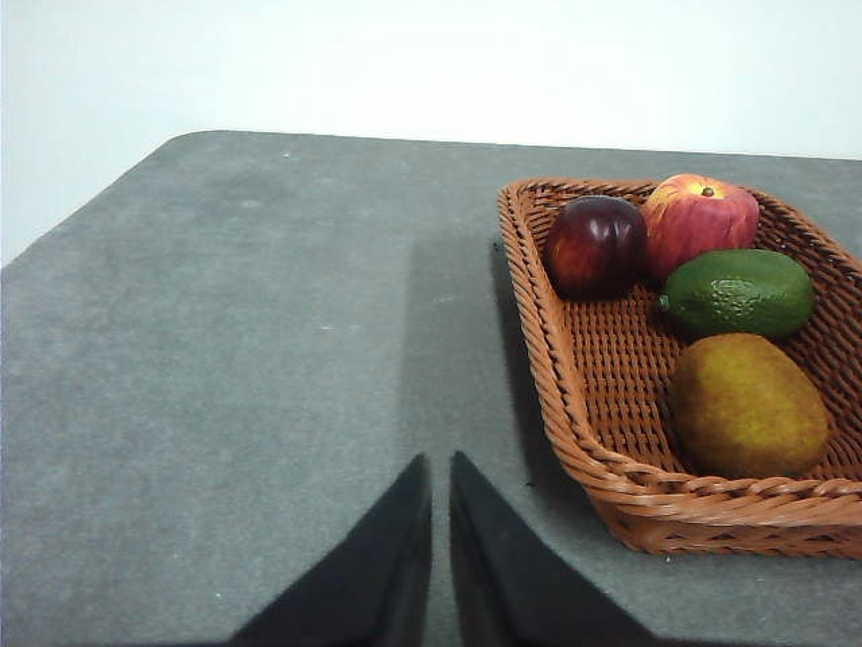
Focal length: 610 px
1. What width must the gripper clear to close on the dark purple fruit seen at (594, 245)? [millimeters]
61 millimeters
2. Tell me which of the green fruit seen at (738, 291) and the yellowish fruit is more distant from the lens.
the green fruit
